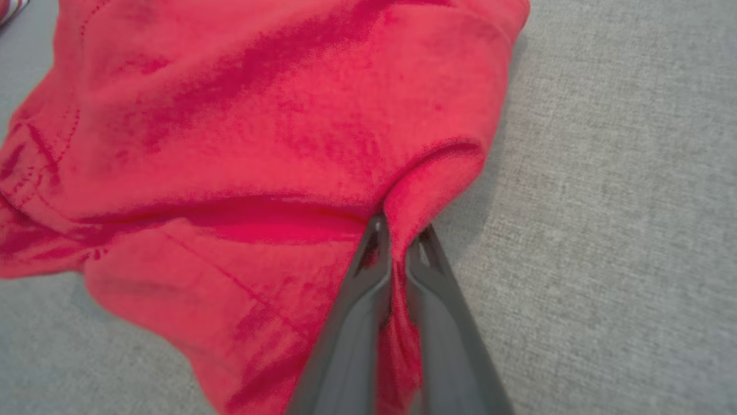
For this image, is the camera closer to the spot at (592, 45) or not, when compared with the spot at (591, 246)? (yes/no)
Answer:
No
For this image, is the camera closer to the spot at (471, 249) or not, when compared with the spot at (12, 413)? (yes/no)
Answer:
Yes
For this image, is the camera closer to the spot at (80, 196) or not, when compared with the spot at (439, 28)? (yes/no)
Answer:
No
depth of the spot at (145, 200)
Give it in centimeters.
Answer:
Around 12 centimetres
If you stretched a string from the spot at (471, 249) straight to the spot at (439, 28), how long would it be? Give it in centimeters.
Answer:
Around 7 centimetres
